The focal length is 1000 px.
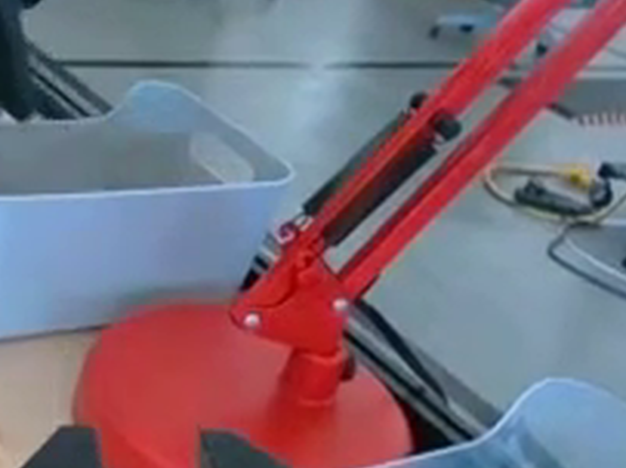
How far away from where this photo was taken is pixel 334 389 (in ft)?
1.51

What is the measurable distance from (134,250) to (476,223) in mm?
3059

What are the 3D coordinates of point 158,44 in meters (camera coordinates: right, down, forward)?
(-0.639, -0.778, 4.185)

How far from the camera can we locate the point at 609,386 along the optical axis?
2768 mm

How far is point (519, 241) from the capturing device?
3.46 m

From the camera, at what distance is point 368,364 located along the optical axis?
1.674 ft

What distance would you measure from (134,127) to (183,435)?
254 mm

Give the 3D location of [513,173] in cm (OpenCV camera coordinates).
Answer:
(67.9, -20.7, 393.6)

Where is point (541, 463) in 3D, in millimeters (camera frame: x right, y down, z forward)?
(85, 90, 421)

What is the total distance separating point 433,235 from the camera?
3.28 metres

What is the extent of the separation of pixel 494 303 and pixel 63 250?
2.61 meters

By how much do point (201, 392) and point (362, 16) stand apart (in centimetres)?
512.8

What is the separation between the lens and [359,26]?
17.354 feet

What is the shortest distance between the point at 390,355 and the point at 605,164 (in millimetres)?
3827

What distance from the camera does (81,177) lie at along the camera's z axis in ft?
1.96

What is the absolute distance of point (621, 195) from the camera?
3.97 metres

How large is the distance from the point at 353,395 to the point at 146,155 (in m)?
0.22

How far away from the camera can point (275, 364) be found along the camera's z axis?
0.47m
